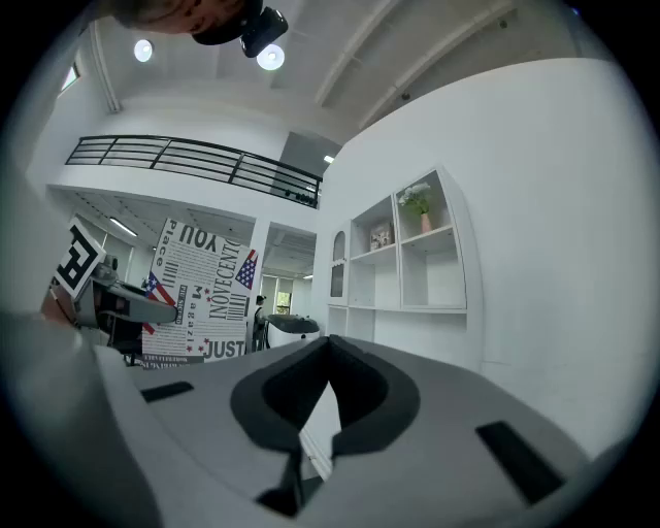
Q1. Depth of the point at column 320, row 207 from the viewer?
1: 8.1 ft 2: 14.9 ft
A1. 1: 8.1 ft

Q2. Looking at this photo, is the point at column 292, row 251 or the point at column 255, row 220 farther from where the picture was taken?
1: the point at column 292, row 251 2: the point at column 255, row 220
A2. 1: the point at column 292, row 251

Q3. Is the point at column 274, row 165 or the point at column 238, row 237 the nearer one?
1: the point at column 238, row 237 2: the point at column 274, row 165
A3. 2: the point at column 274, row 165

